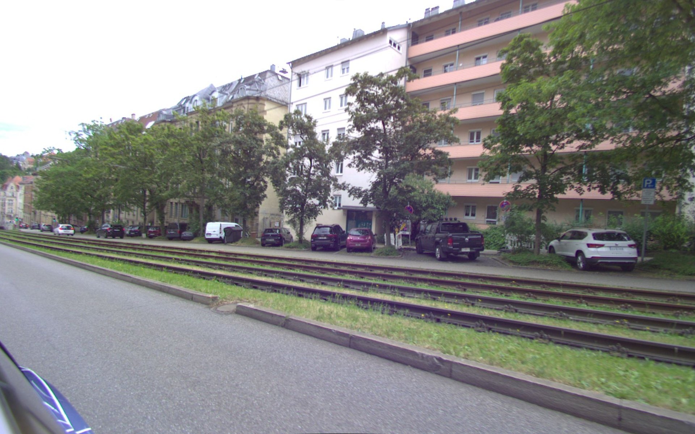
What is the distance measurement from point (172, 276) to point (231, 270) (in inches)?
73.1

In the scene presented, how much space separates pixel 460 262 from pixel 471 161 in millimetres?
13345

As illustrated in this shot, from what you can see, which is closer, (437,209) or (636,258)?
(636,258)

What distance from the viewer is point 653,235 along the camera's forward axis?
18.2 metres

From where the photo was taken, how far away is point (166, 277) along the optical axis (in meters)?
9.60

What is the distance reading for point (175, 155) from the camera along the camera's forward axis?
3273 centimetres

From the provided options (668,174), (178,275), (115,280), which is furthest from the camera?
(668,174)

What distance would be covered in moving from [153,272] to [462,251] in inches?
496

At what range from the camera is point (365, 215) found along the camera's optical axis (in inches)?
1244

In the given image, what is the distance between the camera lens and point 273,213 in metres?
40.0

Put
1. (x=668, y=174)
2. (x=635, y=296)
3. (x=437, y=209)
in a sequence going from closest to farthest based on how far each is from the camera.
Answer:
(x=635, y=296) < (x=668, y=174) < (x=437, y=209)

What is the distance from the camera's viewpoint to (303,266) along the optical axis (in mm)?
11544

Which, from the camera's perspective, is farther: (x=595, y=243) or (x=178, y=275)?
(x=595, y=243)

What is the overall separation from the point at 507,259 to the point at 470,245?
1.68 meters

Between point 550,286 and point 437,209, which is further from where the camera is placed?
point 437,209

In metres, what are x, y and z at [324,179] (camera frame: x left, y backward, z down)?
(1.25, -25.54, -2.48)

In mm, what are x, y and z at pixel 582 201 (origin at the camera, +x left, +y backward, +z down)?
(-15066, -22651, -859)

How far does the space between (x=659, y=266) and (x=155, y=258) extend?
63.9 ft

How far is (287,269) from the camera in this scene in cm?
1170

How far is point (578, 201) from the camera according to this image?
22.8 m

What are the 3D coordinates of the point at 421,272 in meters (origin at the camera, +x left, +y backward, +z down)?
(-2.32, -10.50, 1.60)

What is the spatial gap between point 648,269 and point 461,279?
30.8ft

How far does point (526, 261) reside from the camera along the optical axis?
15047 mm
